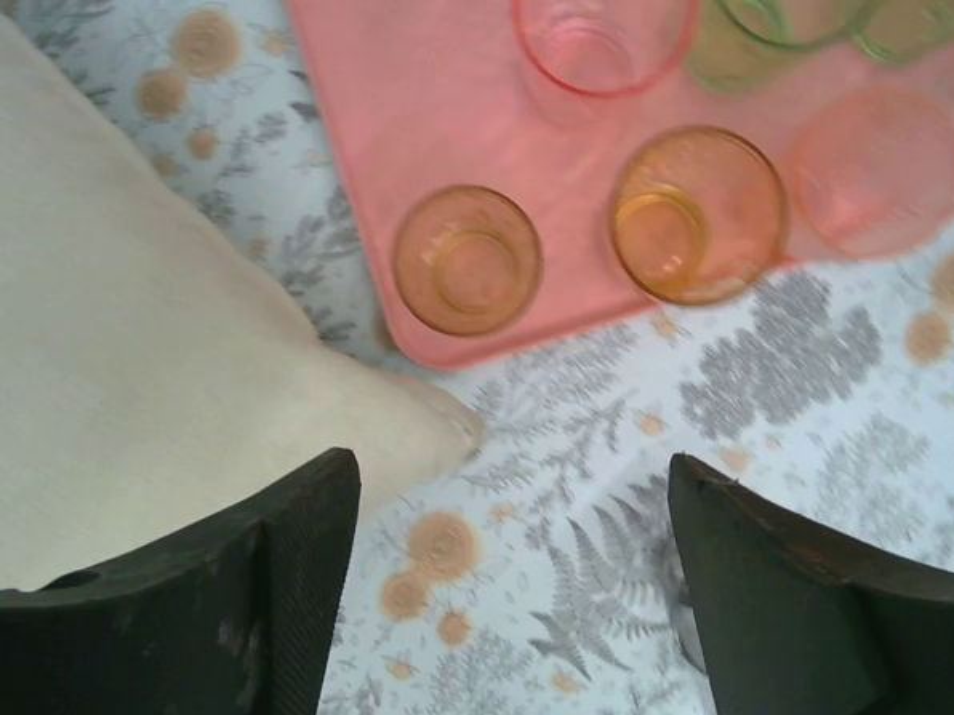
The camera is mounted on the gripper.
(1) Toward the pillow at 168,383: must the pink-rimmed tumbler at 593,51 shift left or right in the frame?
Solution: left
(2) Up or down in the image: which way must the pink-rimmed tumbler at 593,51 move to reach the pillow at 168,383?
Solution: down
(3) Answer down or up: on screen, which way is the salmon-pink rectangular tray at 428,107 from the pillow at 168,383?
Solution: up
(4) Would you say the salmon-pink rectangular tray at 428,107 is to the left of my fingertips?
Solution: yes
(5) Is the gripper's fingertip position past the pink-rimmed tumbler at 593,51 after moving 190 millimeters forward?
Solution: no
